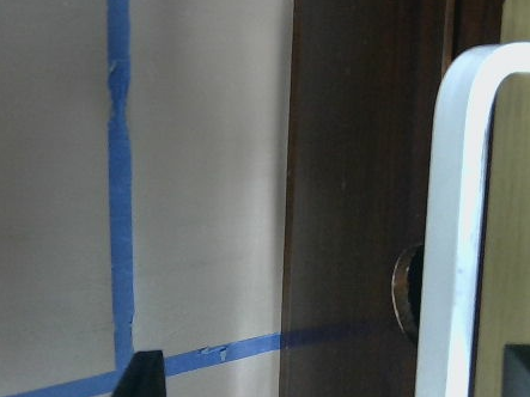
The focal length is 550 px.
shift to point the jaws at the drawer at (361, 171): Right: 0.8 inches and up: 1.7 inches.
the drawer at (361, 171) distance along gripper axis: 3.3 inches.
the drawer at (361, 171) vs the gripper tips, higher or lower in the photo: Higher.
